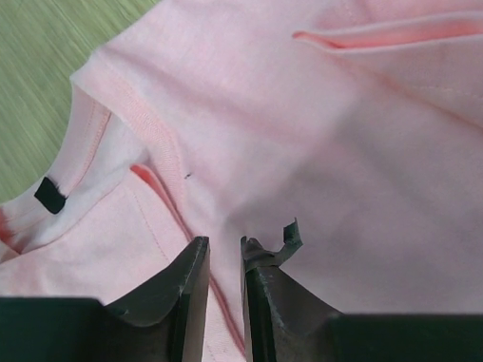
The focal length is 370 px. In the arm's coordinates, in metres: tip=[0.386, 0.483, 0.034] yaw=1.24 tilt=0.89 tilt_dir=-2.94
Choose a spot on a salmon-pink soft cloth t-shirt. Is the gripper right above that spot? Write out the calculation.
Salmon-pink soft cloth t-shirt: at (355, 105)
Spot straight below the gripper: (233, 242)
Gap right in the picture: about 0.048 m
Gap up in the picture: about 0.052 m
Picture right, in the arm's axes = (cos(yaw), sin(yaw)) = (cos(1.24), sin(1.24)) = (0.325, 0.946)
Picture up, in the arm's axes = (-sin(yaw), cos(yaw)) = (-0.946, 0.325)
Move = gap right * picture right + gap up * picture up = 0.048 * (0.325, 0.946) + 0.052 * (-0.946, 0.325) = (-0.034, 0.062) m
New position = tip + move = (0.386, 0.483) + (-0.034, 0.062) = (0.352, 0.545) m
Length of the move = sqrt((-0.034)^2 + 0.062^2) = 0.071 m
Lined up (within 0.02 m)? 0.071 >= 0.02, so no
